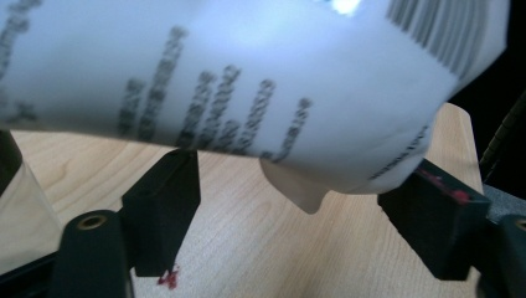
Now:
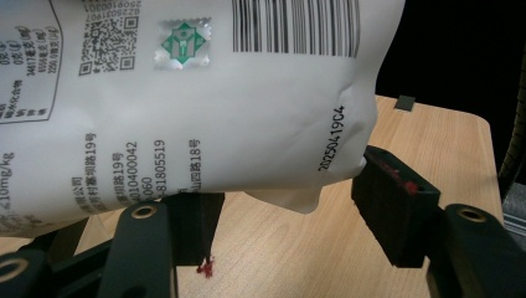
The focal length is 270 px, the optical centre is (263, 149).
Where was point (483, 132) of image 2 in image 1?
[464, 122]
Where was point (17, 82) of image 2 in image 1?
out of view
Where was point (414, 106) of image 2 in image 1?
hidden
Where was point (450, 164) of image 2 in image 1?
[435, 151]
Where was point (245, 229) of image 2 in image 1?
[221, 204]
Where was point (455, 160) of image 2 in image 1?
[440, 147]
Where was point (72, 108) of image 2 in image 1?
out of view
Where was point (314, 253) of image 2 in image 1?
[298, 235]
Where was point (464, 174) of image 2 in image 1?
[448, 161]
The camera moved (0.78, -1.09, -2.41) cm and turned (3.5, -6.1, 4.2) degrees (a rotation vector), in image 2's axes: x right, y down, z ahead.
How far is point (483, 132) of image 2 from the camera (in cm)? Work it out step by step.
In image 1: (464, 122)
Lens distortion: small
With the camera's turn undone = (464, 122) rotated by (-3.5, 6.1, -4.2) degrees = (509, 120)
Disparity in x = 509 − 483 = 26 px
Pixels from centre = 509 − 263 = 246 px
Depth = (focal length × move right − pixels from centre × move ahead) / disparity = (270 × 0.78 − 246 × (-2.41)) / 26 = (210.6 − (-592.86)) / 26 = 803.46 / 26 = 30.9 cm
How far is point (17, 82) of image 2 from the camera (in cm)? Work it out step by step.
In image 1: out of view, so can't triangulate
Estimated depth ≈ 5.8 cm
